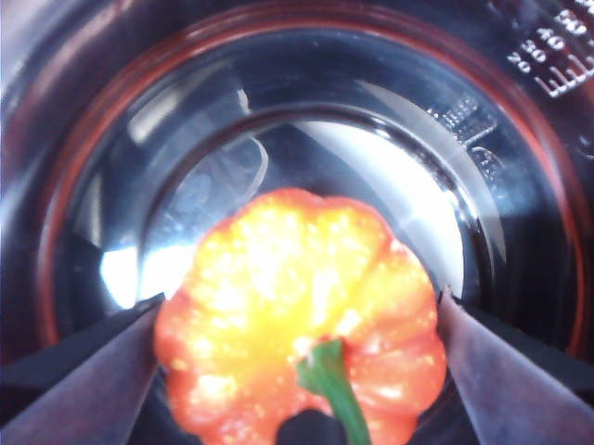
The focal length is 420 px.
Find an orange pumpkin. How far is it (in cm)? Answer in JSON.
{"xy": [279, 279], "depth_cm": 9.7}
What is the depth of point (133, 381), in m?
0.09
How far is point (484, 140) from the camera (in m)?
0.15
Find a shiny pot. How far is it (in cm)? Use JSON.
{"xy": [520, 185], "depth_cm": 15.1}
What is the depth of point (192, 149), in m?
0.17
